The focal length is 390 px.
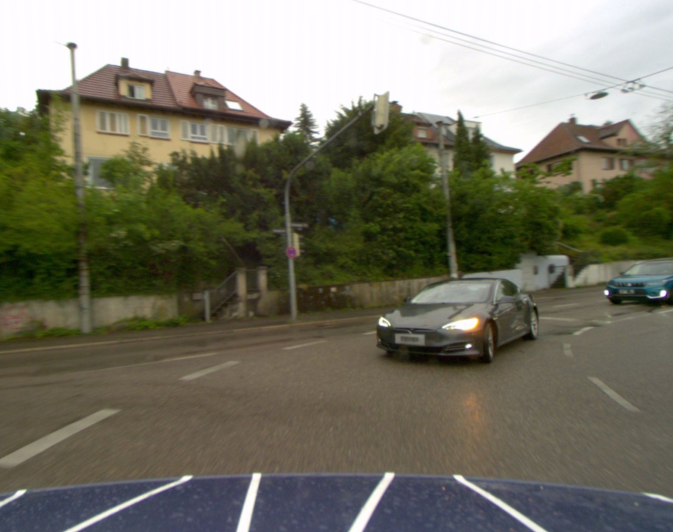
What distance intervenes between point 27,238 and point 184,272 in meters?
5.81

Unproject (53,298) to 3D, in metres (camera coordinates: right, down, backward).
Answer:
(-8.76, 1.00, -10.65)

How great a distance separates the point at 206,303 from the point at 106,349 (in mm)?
4799

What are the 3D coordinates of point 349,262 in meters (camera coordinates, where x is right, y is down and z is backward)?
(0.40, -0.14, -18.93)

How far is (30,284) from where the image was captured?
412 inches

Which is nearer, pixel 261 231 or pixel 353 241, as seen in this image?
pixel 261 231

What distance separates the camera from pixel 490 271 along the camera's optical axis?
23733 mm

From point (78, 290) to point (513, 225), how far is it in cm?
2177

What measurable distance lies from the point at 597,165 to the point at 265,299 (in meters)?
45.5

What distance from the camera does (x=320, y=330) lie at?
46.4ft

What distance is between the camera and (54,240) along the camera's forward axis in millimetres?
10410

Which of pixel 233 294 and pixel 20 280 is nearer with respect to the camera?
pixel 20 280

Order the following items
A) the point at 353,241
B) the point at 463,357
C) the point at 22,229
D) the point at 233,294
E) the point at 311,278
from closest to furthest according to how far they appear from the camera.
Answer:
the point at 463,357
the point at 22,229
the point at 233,294
the point at 311,278
the point at 353,241

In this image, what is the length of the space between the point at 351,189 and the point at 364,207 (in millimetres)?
1996

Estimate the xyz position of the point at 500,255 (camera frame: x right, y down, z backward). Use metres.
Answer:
(8.62, -0.54, -24.01)

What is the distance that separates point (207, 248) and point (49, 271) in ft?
17.0

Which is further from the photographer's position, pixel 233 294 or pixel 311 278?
pixel 311 278

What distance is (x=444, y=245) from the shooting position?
881 inches

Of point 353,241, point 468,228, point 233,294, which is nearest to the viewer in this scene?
point 233,294

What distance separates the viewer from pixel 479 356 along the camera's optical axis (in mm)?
7194

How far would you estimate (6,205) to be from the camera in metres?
10.7

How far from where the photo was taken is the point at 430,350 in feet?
24.1

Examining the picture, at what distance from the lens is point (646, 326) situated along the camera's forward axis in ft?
44.8
